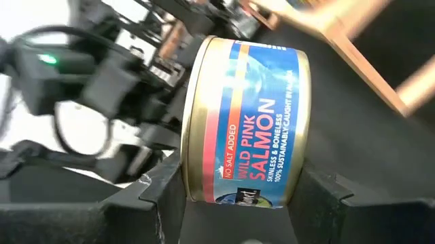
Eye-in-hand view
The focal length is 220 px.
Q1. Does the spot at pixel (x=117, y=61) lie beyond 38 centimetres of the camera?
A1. no

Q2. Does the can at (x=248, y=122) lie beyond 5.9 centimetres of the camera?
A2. yes

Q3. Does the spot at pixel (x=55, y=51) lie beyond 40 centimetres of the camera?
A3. no

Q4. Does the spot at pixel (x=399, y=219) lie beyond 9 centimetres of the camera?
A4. no

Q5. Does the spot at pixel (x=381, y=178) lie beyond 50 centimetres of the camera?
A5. no

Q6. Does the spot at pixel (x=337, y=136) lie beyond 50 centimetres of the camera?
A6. no

